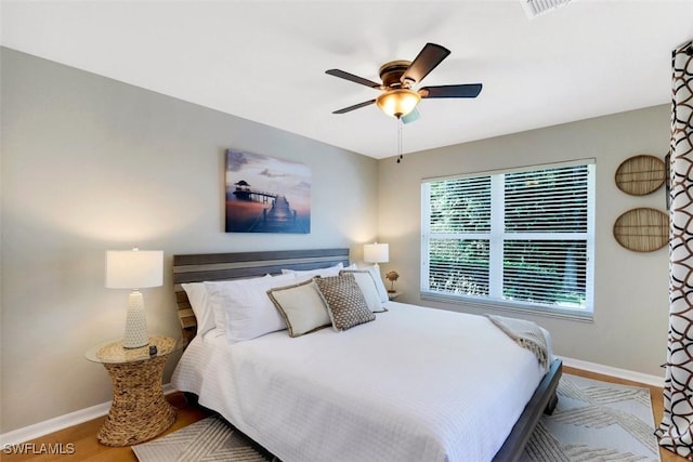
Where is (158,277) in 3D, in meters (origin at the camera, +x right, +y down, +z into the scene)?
(-1.28, 0.32, 2.27)

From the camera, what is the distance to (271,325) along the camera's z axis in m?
2.45

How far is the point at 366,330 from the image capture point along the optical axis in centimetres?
254

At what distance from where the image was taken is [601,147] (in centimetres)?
322

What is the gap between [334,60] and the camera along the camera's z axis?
219cm

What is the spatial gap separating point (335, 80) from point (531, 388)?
2446 millimetres

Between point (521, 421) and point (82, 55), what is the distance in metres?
3.46

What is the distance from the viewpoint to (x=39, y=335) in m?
2.18

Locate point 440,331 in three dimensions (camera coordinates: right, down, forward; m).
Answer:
(0.71, 0.76, 2.51)

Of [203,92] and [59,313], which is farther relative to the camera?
[203,92]

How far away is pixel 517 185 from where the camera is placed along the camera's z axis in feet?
12.4

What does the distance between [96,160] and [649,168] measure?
4.56 m

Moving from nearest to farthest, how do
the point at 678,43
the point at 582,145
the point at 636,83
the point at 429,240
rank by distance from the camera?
the point at 678,43 → the point at 636,83 → the point at 582,145 → the point at 429,240

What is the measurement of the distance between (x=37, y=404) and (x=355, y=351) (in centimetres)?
211

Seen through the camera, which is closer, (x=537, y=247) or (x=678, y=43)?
(x=678, y=43)

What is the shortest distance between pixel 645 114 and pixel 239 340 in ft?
12.9

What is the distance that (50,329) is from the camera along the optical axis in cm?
222

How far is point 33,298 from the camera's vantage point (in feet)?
7.07

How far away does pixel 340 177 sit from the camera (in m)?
4.35

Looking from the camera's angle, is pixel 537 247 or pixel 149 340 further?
pixel 537 247

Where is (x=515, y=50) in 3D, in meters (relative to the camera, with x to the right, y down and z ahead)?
(1.06, -1.13, 2.07)

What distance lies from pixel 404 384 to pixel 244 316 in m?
1.26

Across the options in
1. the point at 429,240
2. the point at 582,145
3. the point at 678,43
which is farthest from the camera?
the point at 429,240
